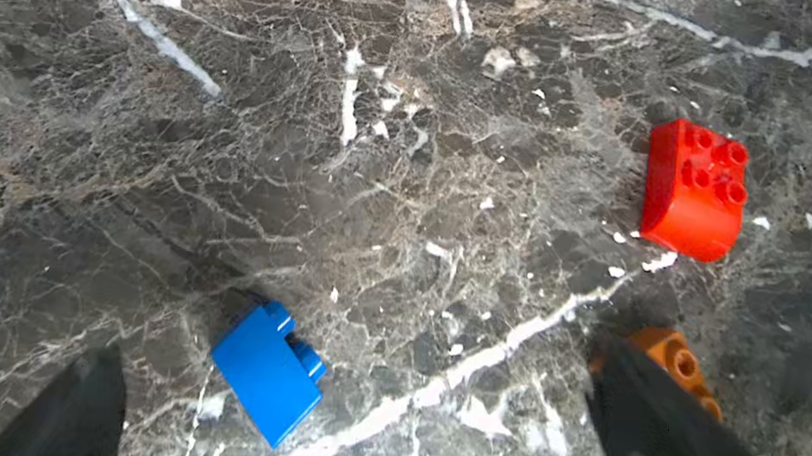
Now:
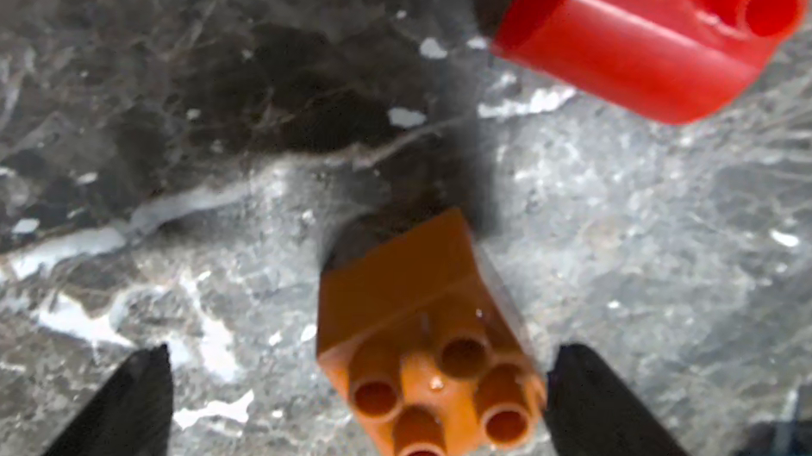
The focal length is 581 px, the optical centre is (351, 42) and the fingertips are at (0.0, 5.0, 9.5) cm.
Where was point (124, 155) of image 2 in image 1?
[502, 301]
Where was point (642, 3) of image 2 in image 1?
[699, 197]
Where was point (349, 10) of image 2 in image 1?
[585, 221]
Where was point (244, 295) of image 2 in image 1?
[564, 387]
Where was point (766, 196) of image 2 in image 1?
[767, 303]
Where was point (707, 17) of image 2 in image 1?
[719, 201]
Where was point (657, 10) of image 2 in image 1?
[703, 199]
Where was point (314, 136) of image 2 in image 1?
[581, 284]
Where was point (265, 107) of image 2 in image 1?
[559, 270]
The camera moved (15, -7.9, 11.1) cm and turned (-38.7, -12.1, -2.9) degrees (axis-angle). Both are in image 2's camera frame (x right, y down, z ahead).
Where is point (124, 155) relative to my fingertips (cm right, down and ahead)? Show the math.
Match in image 1: (502, 301)
Lens distortion: small
Corrected for the turn = (502, 301) rotated by (38.7, 12.1, 2.9) degrees = (629, -97)
Shift in x = 629 − 124 = 505 px
Pixels from centre = 629 − 351 = 278 px
Depth = (focal length × move right − pixels from centre × move ahead) / shift = (581 × 15 − 278 × 11.1) / 505 = (8715 − 3085.8) / 505 = 5629.2 / 505 = 11.1 cm
Right of the camera ≈ -4.3 cm
Down from the camera ≈ 2.0 cm
Offset = (right, down, depth) − fingertips = (-4.3, 2.0, 11.1) − (0.0, 5.0, 9.5) = (-4.3, -3.0, 1.6) cm
Between the fingers? no
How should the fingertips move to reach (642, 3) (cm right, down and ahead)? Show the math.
Match in image 1: (699, 197)
Lens distortion: small, but non-square pixels can throw off triangulation
Depth by eye ≈ 8.1 cm
Right of the camera = (x − centre x) × depth / focal length = (642 − 351) × 8.1 / 581 = 4.1 cm
Down from the camera = (y − centre y) × depth / focal length = (3 − 42) × 8.1 / 581 = -0.5 cm
Offset = (right, down, depth) − fingertips = (4.1, -0.5, 8.1) − (0.0, 5.0, 9.5) = (4.1, -5.5, -1.4) cm
Between the fingers? no
